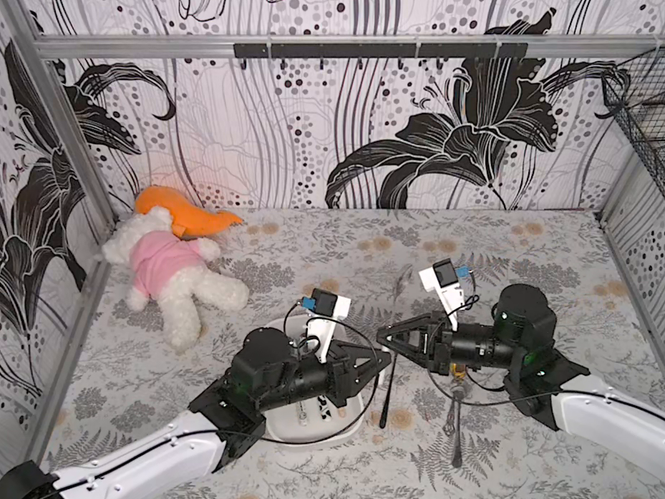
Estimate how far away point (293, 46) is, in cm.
92.6
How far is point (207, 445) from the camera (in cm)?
56.8
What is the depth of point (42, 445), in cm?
91.5
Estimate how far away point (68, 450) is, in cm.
89.1
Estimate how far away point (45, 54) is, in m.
0.937
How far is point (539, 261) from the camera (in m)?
1.149
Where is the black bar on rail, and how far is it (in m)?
(253, 51), 0.937 m
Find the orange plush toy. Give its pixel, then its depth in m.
(190, 221), 1.160 m
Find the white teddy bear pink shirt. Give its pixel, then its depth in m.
(170, 268), 1.030 m
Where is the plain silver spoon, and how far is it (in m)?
(459, 390), 0.949 m
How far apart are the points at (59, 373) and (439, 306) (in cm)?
77.1
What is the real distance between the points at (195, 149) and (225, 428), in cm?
71.4
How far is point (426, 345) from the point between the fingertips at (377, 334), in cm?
7.5
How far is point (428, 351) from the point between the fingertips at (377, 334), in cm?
7.8
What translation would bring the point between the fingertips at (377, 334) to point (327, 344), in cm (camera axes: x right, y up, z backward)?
-7.1, -0.5, 5.7
